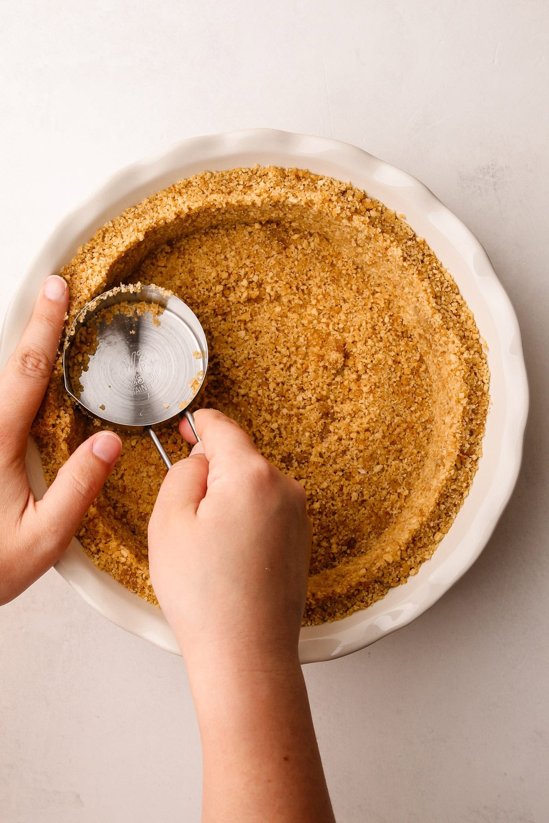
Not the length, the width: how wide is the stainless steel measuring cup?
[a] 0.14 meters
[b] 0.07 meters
[b]

